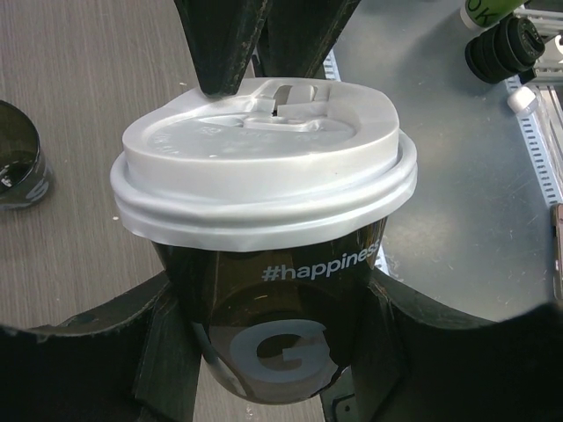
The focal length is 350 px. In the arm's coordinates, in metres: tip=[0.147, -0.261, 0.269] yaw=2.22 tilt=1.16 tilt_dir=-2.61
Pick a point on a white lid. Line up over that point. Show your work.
White lid: at (214, 175)
Going straight down, the gripper lands at: (274, 255)
Gap right in the picture ≈ -0.033 m
Gap up in the picture ≈ 0.004 m
Picture right, in the arm's axes = (cos(yaw), sin(yaw)) = (cos(2.22), sin(2.22)) = (-0.605, 0.797)
Picture up, in the arm's axes = (-sin(yaw), cos(yaw)) = (-0.797, -0.605)
Move = gap right · picture right + gap up · picture up = -0.033 · (-0.605, 0.797) + 0.004 · (-0.797, -0.605) = (0.017, -0.029) m
New position = tip + move = (0.147, -0.261) + (0.017, -0.029) = (0.164, -0.290) m
Length of the move = √(0.017² + (-0.029)²) = 0.034 m
Lined up already (within 0.02 m)? 0.034 ≥ 0.02, so no
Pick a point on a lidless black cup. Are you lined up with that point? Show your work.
Lidless black cup: at (30, 178)
Going straight down, the gripper lands at: (274, 255)
Gap right in the picture ≈ -0.165 m
Gap up in the picture ≈ 0.080 m
Picture right, in the arm's axes = (cos(yaw), sin(yaw)) = (cos(2.22), sin(2.22)) = (-0.605, 0.797)
Picture up, in the arm's axes = (-sin(yaw), cos(yaw)) = (-0.797, -0.605)
Move = gap right · picture right + gap up · picture up = -0.165 · (-0.605, 0.797) + 0.080 · (-0.797, -0.605) = (0.036, -0.180) m
New position = tip + move = (0.147, -0.261) + (0.036, -0.180) = (0.183, -0.441) m
Length of the move = √(0.036² + (-0.180)²) = 0.184 m
Lined up (within 0.02 m)? 0.184 ≥ 0.02, so no
